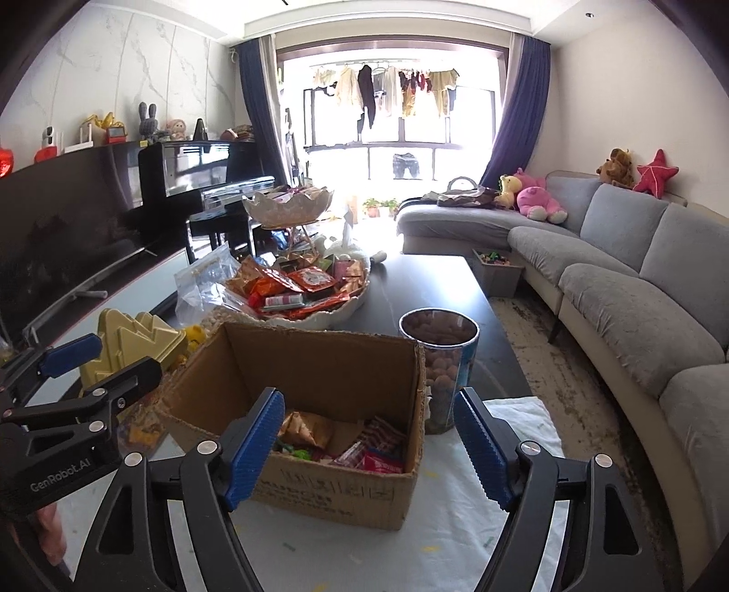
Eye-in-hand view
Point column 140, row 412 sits 0.27 metres from the camera.
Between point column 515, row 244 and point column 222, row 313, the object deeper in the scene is point column 515, row 244.
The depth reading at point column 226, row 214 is 1.85 metres.
